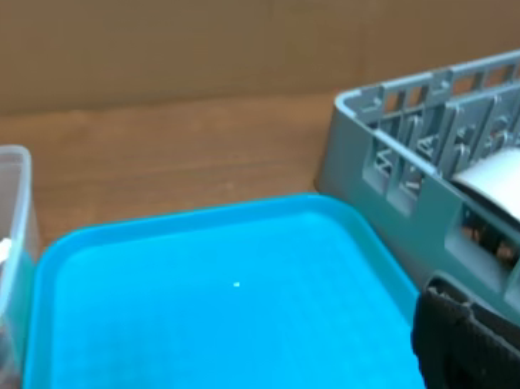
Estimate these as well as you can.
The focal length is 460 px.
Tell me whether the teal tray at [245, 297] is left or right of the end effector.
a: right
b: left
a: right

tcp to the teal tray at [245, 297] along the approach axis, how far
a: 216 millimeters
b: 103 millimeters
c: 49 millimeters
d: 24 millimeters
a: 216 millimeters

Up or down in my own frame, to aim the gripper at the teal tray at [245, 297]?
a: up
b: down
b: down

